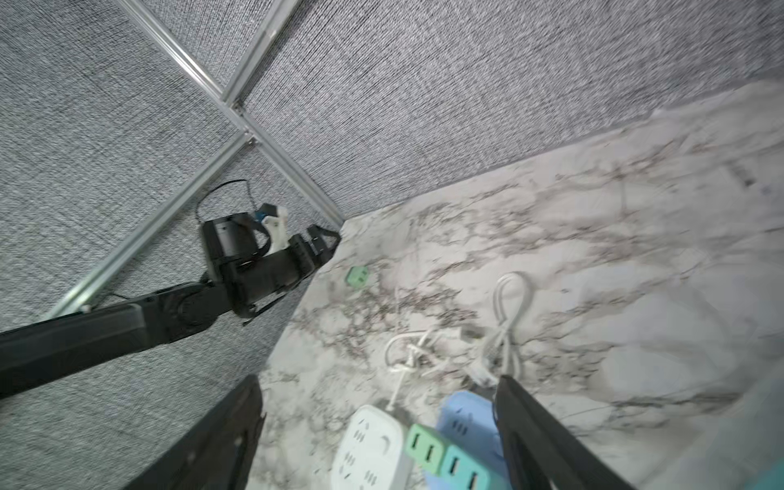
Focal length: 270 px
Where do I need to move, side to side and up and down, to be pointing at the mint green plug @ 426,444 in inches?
1.6 in right / 7.6 in down

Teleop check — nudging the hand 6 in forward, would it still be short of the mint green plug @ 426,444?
no

